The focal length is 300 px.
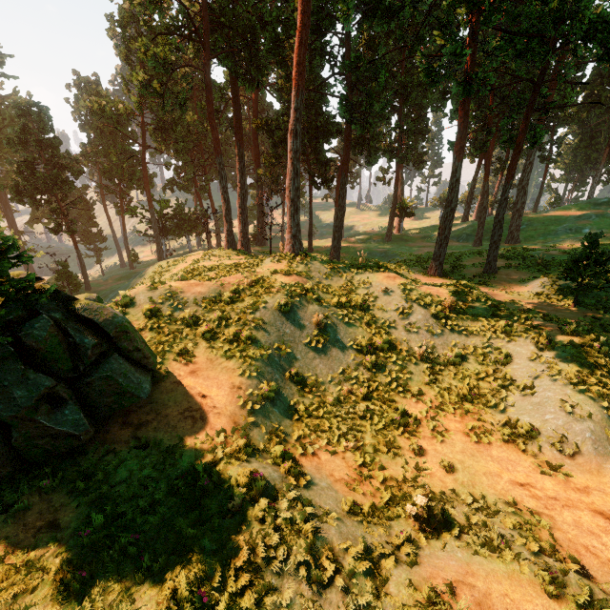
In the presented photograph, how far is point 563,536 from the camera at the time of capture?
6109 millimetres

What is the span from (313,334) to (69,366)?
7761 mm

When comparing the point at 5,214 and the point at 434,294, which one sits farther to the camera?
the point at 5,214

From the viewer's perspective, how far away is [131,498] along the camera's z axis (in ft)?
20.7

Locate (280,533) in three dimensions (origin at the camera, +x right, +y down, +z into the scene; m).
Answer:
(-0.43, 4.03, 5.38)

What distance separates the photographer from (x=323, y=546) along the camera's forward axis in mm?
5359

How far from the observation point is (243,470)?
241 inches

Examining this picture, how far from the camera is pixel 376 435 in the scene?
9164 mm

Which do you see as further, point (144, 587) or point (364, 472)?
point (364, 472)

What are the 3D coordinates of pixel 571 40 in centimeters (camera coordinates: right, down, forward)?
(1391, -1381, 1593)

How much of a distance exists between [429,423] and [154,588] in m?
7.81

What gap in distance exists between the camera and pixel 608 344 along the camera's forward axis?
1083 cm

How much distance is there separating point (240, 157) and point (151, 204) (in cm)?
2184

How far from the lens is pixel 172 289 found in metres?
13.1

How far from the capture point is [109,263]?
78.0m

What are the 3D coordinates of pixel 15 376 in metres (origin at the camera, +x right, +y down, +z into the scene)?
(-5.69, 1.41, 6.00)

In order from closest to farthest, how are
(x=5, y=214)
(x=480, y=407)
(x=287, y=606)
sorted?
1. (x=287, y=606)
2. (x=480, y=407)
3. (x=5, y=214)

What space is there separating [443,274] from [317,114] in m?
26.3

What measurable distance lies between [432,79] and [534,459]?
17467mm

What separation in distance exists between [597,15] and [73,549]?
90.8ft

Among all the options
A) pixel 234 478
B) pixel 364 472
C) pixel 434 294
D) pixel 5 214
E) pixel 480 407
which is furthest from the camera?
pixel 5 214

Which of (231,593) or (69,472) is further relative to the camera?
(69,472)

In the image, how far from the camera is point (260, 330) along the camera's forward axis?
11703 mm
